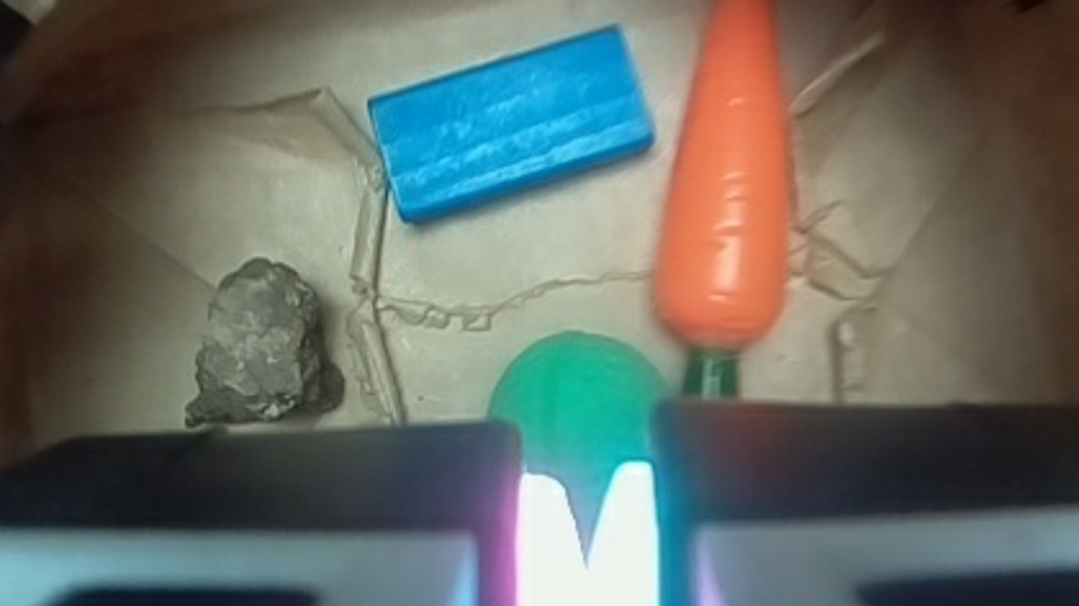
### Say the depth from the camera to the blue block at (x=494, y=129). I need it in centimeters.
around 19.5 cm

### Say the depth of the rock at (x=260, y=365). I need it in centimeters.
around 18.6 cm

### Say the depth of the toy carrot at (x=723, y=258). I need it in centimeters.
around 17.8 cm

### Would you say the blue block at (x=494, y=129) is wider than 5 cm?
no

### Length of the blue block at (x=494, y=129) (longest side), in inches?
around 2.4 in

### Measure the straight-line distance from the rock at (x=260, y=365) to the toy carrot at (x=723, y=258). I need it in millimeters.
around 104 mm

